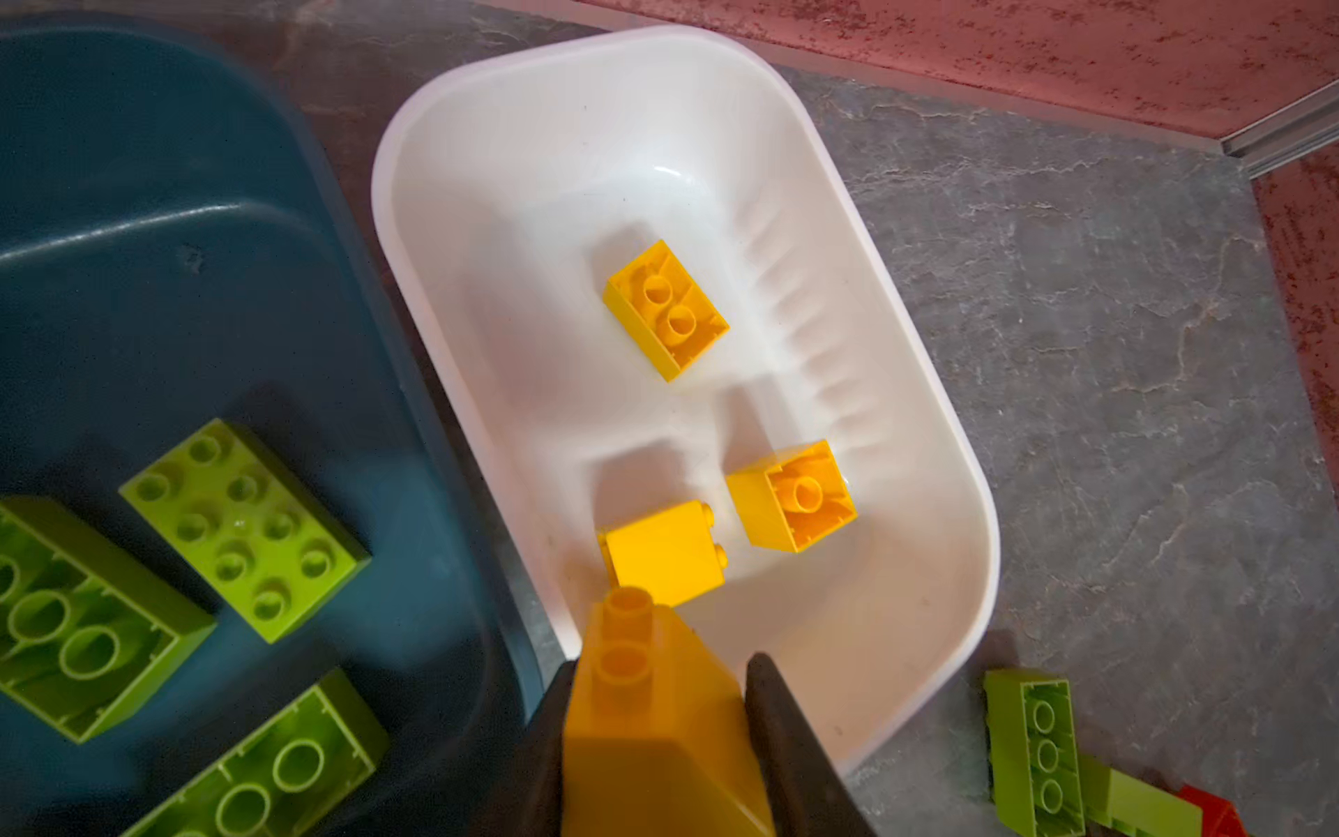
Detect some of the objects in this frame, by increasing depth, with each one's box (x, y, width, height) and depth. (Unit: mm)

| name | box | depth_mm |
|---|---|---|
| green toy brick | [122, 669, 267, 168] | 144 |
| green toy brick | [120, 419, 248, 223] | 151 |
| dark blue plastic bin | [0, 17, 541, 818] | 173 |
| white plastic tray | [372, 27, 627, 744] | 198 |
| green toy brick | [985, 669, 101, 168] | 224 |

